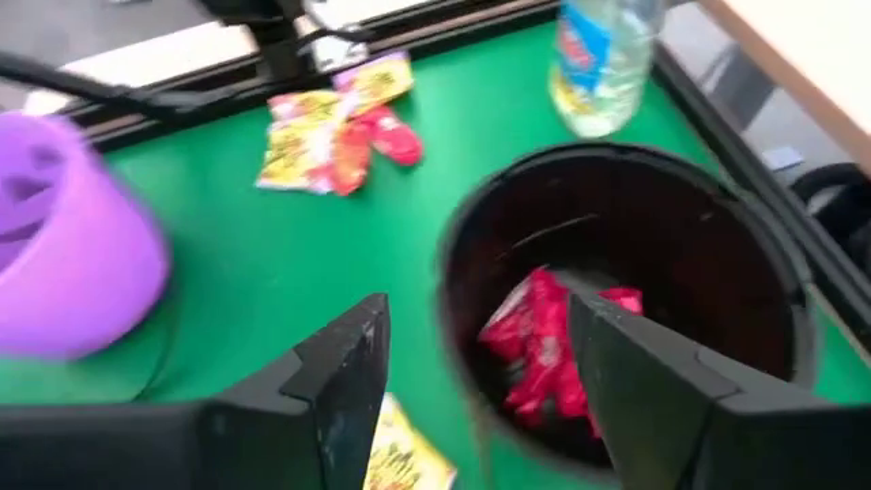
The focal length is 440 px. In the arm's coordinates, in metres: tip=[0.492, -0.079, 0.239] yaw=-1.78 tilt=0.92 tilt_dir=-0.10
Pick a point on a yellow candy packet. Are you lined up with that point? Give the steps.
Yellow candy packet: pixel (410, 467)
Going straight down, the gripper lands at: (489, 403)
Offset right in the image ≈ -0.059 m
Offset up in the image ≈ -0.015 m
Image right, in the arm's axes = (cos(yaw), sin(yaw)) = (cos(-1.78), sin(-1.78)) = (-0.208, -0.978)
Image up, in the arm's axes = (-sin(yaw), cos(yaw)) = (0.978, -0.208)
Move = offset right · image right + offset up · image up = -0.059 · (-0.208, -0.978) + (-0.015) · (0.978, -0.208) = (-0.002, 0.061) m
Target = tip + move = (0.492, -0.079) + (-0.002, 0.061) = (0.490, -0.018) m
Distance to move = √((-0.002)² + 0.061²) = 0.061 m
Lined up (within 0.02 m)? 0.061 ≥ 0.02, so no
